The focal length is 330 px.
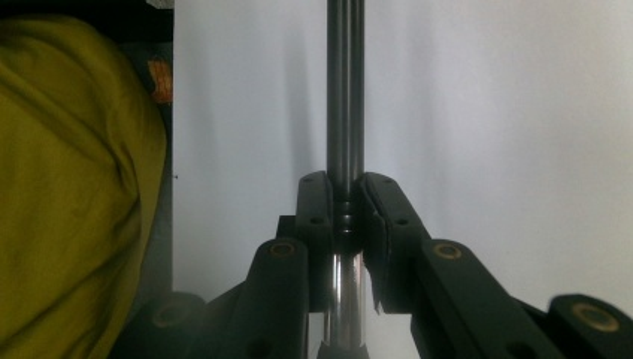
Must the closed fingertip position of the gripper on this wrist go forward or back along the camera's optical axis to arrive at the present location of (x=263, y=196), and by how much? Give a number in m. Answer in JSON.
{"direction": "forward", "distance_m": 0.067}

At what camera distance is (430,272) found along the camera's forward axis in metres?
0.061

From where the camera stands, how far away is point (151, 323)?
5.1 centimetres

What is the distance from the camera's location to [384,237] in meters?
0.071

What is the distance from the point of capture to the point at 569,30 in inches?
7.00

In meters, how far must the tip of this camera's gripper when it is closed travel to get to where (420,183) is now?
0.080

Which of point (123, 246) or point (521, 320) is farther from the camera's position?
point (123, 246)

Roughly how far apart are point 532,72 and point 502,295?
0.171 m

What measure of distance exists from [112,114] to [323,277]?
0.871ft

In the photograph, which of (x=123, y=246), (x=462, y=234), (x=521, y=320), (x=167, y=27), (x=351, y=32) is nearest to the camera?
(x=521, y=320)

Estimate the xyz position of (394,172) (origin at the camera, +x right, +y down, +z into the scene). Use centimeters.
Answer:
(4.3, -0.4, 17.7)

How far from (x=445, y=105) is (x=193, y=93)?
143 mm

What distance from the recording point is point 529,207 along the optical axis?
6.76 inches

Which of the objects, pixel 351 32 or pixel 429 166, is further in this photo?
pixel 429 166

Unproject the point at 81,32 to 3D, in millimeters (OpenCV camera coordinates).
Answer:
(-206, -130, 283)

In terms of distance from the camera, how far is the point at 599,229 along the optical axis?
0.169 m

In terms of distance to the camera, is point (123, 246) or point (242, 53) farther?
point (123, 246)

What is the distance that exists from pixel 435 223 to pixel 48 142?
0.890 ft

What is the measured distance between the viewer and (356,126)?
0.303 ft

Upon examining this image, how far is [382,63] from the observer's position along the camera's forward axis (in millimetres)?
181

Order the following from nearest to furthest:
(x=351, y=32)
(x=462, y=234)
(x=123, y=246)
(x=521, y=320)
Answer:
(x=521, y=320)
(x=351, y=32)
(x=462, y=234)
(x=123, y=246)

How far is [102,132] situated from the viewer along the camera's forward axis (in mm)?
261

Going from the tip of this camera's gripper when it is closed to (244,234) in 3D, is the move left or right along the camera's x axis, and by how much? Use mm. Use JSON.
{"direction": "left", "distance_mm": 48}

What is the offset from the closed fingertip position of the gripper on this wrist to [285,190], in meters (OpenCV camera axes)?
(-0.025, -0.002, 0.066)

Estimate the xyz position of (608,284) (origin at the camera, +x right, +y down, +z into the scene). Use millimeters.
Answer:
(152, 55, 167)
